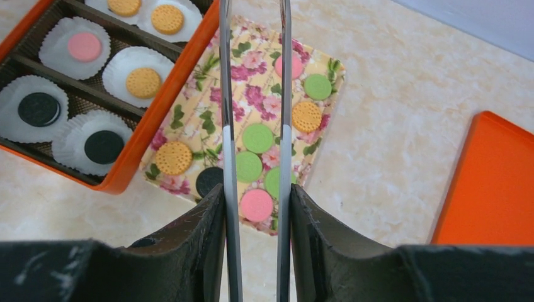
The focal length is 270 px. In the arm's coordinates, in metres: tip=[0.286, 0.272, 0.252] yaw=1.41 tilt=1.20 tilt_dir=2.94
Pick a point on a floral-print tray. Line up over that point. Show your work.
Floral-print tray: at (189, 127)
Going straight down, the gripper lands at: (242, 221)
Offset right in the picture ≈ -0.080 m
Offset up in the picture ≈ 0.131 m
Picture right, in the arm's axes = (cos(yaw), sin(yaw)) = (cos(1.41), sin(1.41)) = (0.160, 0.987)
Picture up, in the arm's axes = (-sin(yaw), cos(yaw)) = (-0.987, 0.160)
Move = offset right * picture right + offset up * picture up = -0.080 * (0.160, 0.987) + 0.131 * (-0.987, 0.160) = (-0.142, -0.058) m
Goal = tip + move = (0.286, 0.272) + (-0.142, -0.058) = (0.144, 0.214) m
Distance to move = sqrt((-0.142)^2 + (-0.058)^2) = 0.153 m
Lined up before moving (within 0.02 m)? 0.153 >= 0.02, so no
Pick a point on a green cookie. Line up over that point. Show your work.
Green cookie: at (271, 182)
Going straight down, the gripper lands at: (242, 221)
Offset right in the picture ≈ 0.039 m
Offset up in the picture ≈ 0.054 m
Picture right, in the arm's axes = (cos(yaw), sin(yaw)) = (cos(1.41), sin(1.41)) = (0.160, 0.987)
Picture up, in the arm's axes = (-sin(yaw), cos(yaw)) = (-0.987, 0.160)
Move = offset right * picture right + offset up * picture up = 0.039 * (0.160, 0.987) + 0.054 * (-0.987, 0.160) = (-0.047, 0.047) m
Goal = tip + move = (0.286, 0.272) + (-0.047, 0.047) = (0.239, 0.319) m
Distance to move = sqrt((-0.047)^2 + 0.047^2) = 0.066 m
Lined up before moving (within 0.02 m)? 0.066 >= 0.02, so no
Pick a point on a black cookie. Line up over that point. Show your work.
Black cookie: at (104, 143)
Going straight down, the gripper lands at: (242, 221)
Offset right in the picture ≈ -0.186 m
Offset up in the picture ≈ 0.097 m
Picture right, in the arm's axes = (cos(yaw), sin(yaw)) = (cos(1.41), sin(1.41)) = (0.160, 0.987)
Picture up, in the arm's axes = (-sin(yaw), cos(yaw)) = (-0.987, 0.160)
Move = offset right * picture right + offset up * picture up = -0.186 * (0.160, 0.987) + 0.097 * (-0.987, 0.160) = (-0.125, -0.168) m
Goal = tip + move = (0.286, 0.272) + (-0.125, -0.168) = (0.161, 0.104) m
Distance to move = sqrt((-0.125)^2 + (-0.168)^2) = 0.209 m
Lined up before moving (within 0.02 m)? 0.209 >= 0.02, so no
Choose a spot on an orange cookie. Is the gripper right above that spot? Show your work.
Orange cookie: at (306, 113)
Going straight down, the gripper lands at: (242, 221)
Offset right in the picture ≈ 0.091 m
Offset up in the picture ≈ 0.158 m
Picture right, in the arm's axes = (cos(yaw), sin(yaw)) = (cos(1.41), sin(1.41)) = (0.160, 0.987)
Picture up, in the arm's axes = (-sin(yaw), cos(yaw)) = (-0.987, 0.160)
Move = offset right * picture right + offset up * picture up = 0.091 * (0.160, 0.987) + 0.158 * (-0.987, 0.160) = (-0.141, 0.115) m
Goal = tip + move = (0.286, 0.272) + (-0.141, 0.115) = (0.145, 0.387) m
Distance to move = sqrt((-0.141)^2 + 0.115^2) = 0.182 m
Lined up (within 0.02 m)? 0.182 >= 0.02, so no
